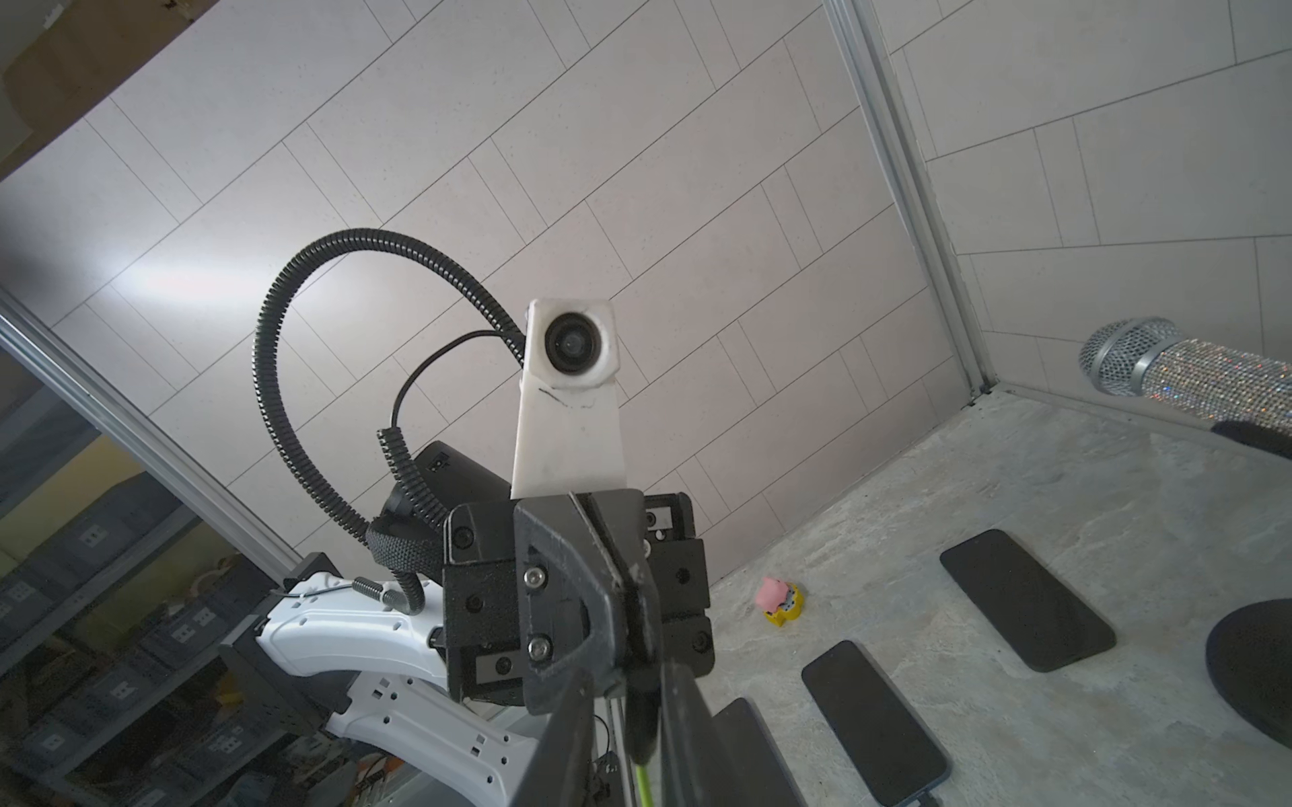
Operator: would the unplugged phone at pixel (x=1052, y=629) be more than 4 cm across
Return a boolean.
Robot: true
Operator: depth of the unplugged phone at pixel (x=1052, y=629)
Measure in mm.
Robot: roughly 420 mm
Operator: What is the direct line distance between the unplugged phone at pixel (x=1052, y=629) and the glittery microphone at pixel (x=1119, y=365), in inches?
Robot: roughly 9.9 in
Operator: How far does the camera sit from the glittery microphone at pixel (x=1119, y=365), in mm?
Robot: roughly 303 mm
